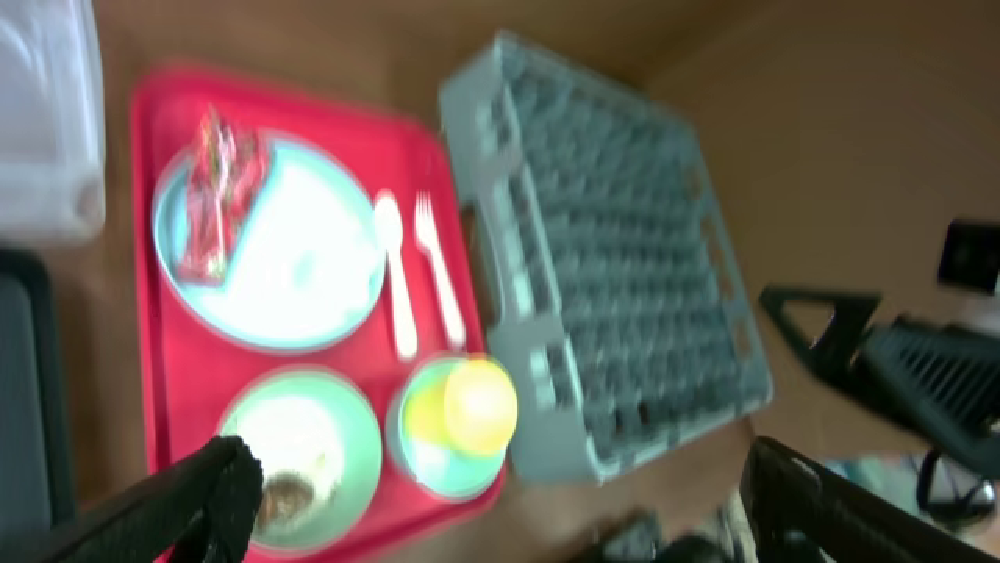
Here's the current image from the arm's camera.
(1) Looking at this picture, how long is the red wrapper at (230, 149)?
Solution: I'd guess 13.0 cm.
